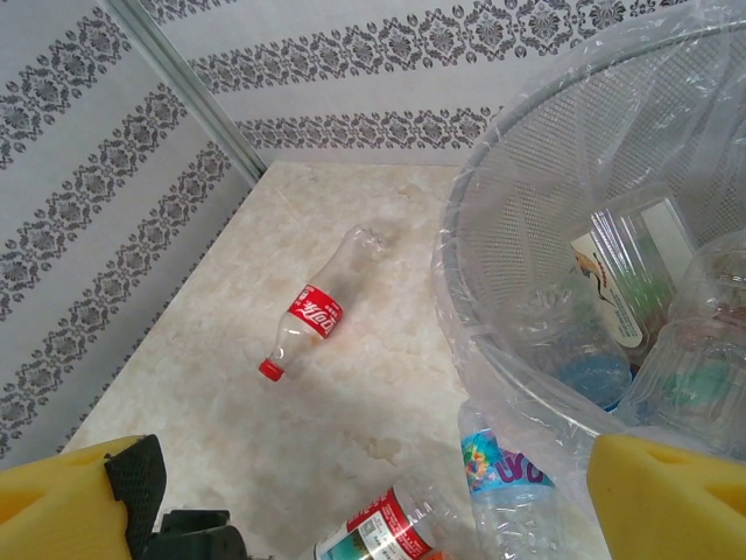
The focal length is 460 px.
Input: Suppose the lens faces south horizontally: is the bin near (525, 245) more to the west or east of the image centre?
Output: west
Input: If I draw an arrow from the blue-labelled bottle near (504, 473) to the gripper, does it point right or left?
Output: left
